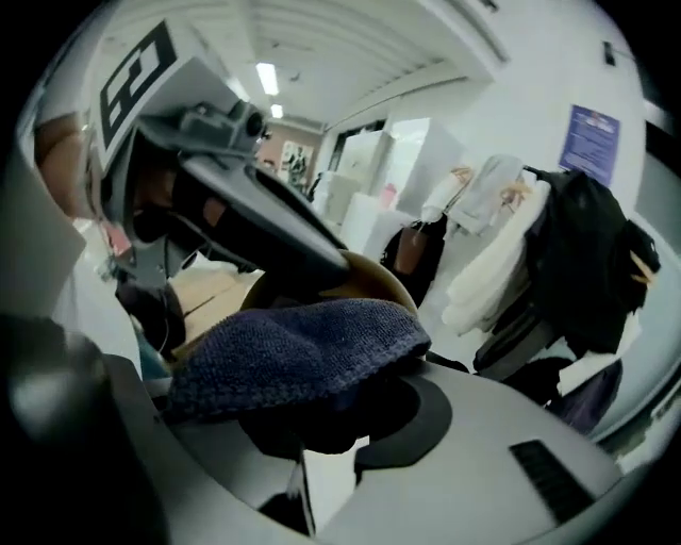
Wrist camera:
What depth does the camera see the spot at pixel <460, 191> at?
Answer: 64.1 centimeters
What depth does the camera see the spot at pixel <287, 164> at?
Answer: 415.2 centimeters
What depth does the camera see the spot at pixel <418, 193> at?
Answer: 99.6 centimeters
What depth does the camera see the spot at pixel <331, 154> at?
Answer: 428.6 centimeters
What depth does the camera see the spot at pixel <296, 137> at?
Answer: 380.8 centimeters
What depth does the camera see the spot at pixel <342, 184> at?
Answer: 125.8 centimeters
